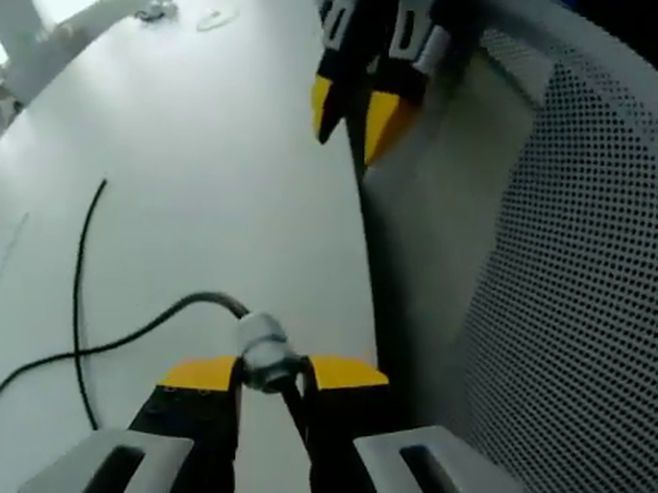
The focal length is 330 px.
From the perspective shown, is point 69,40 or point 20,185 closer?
point 20,185

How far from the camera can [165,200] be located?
367 millimetres

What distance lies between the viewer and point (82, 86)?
693 millimetres

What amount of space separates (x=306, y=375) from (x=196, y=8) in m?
1.411

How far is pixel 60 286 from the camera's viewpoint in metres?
0.306

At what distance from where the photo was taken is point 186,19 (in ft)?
2.872

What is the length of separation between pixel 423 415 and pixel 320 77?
10.52 inches

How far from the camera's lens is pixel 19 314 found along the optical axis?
28.5 cm

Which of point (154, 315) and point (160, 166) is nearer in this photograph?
point (154, 315)

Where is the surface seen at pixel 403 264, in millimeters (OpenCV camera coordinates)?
(66, 17, 282)

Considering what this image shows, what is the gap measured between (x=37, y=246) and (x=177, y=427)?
494 mm

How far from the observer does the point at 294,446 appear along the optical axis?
0.215 metres

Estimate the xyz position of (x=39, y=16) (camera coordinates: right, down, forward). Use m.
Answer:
(-1.953, -1.589, 1.126)

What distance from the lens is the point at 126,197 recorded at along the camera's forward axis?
0.378 m

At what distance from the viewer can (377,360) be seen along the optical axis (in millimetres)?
270

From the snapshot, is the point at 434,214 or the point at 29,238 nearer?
the point at 434,214

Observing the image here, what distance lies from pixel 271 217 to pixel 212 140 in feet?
0.589
